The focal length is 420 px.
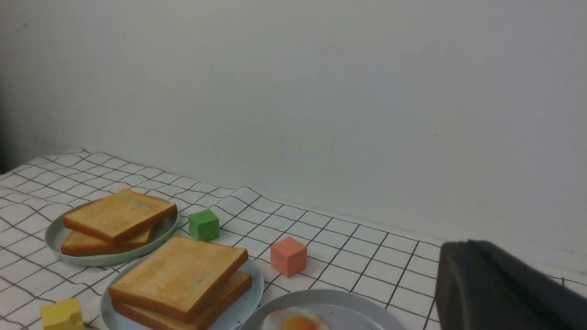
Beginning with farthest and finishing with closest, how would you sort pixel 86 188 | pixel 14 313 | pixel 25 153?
pixel 25 153 > pixel 86 188 > pixel 14 313

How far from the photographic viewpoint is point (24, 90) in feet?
3.238

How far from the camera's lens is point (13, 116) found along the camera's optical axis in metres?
1.048

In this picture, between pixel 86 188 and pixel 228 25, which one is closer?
pixel 228 25

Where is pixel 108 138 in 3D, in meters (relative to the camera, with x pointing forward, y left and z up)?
(0.914, 0.424, 0.075)

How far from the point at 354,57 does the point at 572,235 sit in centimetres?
38.1

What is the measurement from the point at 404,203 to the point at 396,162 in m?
0.068

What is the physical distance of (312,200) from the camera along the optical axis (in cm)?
72.6

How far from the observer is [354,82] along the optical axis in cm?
61.5

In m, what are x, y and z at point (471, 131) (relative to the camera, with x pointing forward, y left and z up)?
(0.565, -0.229, 0.056)

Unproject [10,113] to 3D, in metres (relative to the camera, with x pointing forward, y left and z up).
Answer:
(1.050, 0.735, 0.148)

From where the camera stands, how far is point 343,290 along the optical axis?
1.737 feet

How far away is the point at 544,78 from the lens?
19.92 inches

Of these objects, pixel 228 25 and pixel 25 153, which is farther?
pixel 25 153

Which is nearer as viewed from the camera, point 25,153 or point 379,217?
point 379,217

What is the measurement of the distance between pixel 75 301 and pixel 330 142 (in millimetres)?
408

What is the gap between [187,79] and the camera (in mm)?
755

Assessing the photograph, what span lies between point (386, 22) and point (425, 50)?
6.4 centimetres

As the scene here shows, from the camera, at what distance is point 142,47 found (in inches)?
30.54

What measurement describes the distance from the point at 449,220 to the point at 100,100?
2.390 feet

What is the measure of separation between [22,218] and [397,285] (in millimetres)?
596

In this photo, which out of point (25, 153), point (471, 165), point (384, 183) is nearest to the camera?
point (471, 165)

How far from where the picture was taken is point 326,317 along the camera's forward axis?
481 mm
